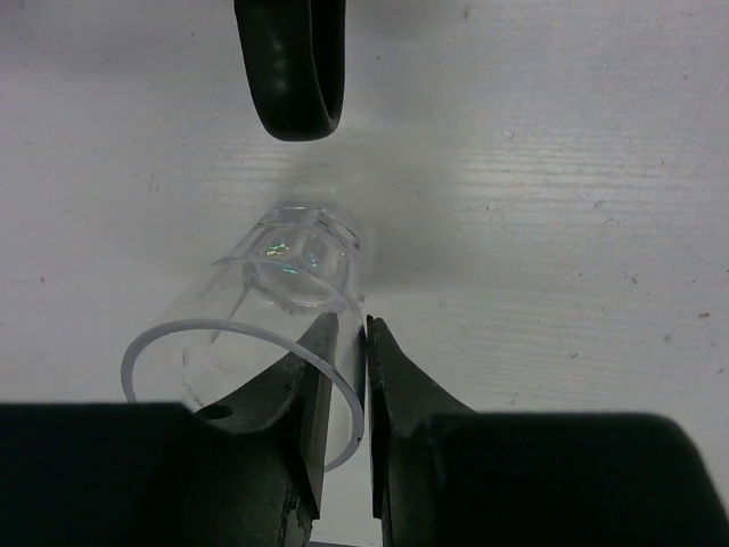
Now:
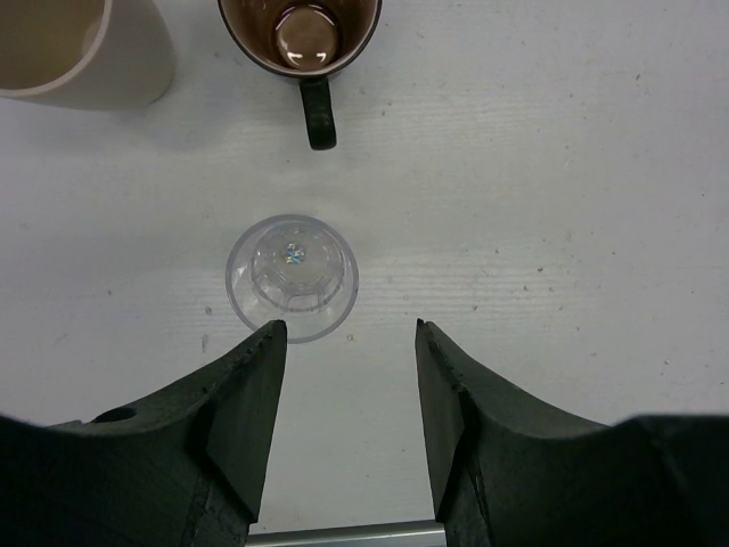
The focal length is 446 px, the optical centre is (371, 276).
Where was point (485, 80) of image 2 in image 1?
out of view
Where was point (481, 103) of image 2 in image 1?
out of view
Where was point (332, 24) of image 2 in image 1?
out of view
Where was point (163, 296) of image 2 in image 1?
[114, 293]
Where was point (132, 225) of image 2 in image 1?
[52, 193]
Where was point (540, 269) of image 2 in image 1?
[705, 317]
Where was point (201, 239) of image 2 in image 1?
[153, 222]
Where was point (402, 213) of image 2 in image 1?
[478, 209]
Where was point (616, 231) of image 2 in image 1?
out of view
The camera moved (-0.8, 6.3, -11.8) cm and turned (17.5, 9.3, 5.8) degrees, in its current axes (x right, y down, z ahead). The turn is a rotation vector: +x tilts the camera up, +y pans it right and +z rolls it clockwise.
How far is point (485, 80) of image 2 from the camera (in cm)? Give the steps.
In image 1: out of view, so can't triangulate
Estimated depth ≈ 26.9 cm
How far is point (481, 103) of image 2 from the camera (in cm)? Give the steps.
In image 1: out of view, so can't triangulate
Estimated depth ≈ 27.1 cm
